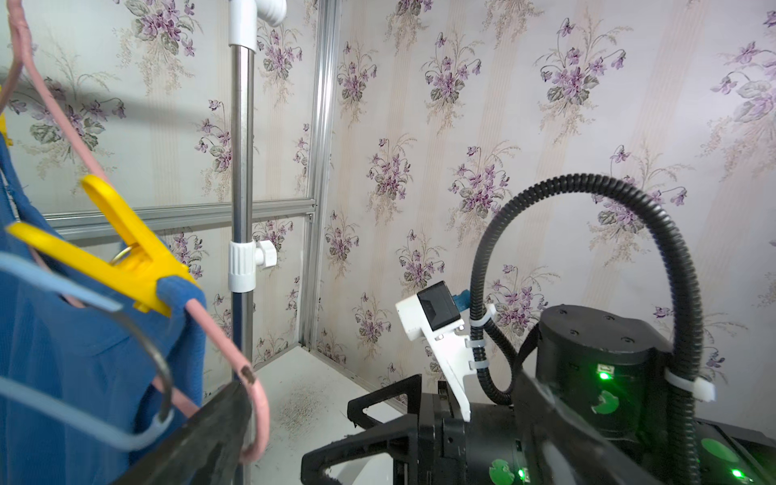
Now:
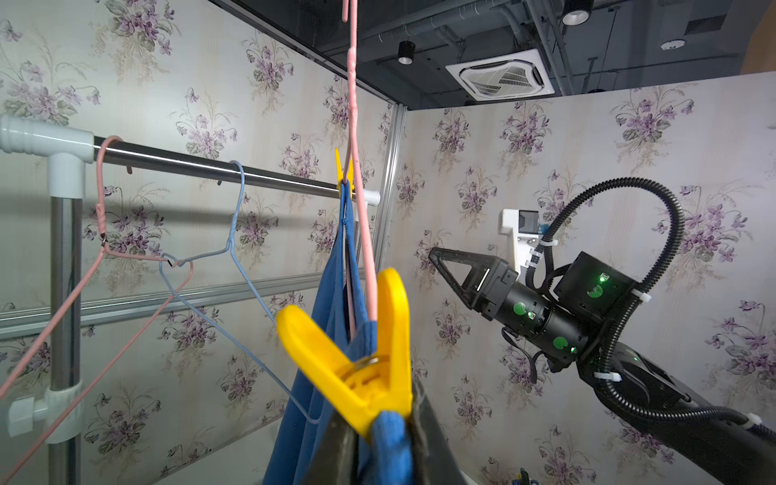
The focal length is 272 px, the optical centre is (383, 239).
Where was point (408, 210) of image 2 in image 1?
[356, 113]
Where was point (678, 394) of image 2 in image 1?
moved
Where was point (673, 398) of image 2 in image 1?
moved
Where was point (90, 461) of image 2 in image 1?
out of view
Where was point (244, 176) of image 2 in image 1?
out of view
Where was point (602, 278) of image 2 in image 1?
moved
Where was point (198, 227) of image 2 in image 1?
out of view
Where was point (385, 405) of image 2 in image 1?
moved
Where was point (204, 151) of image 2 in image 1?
out of view
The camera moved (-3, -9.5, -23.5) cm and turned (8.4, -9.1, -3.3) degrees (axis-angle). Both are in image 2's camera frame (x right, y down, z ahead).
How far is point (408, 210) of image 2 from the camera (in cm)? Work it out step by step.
In image 1: (356, 113)
Lens distortion: small, but non-square pixels can throw off triangulation
Estimated depth ≈ 94.2 cm
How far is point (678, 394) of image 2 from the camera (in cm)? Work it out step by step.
In image 1: it moved, so can't triangulate
Estimated depth ≈ 27.1 cm
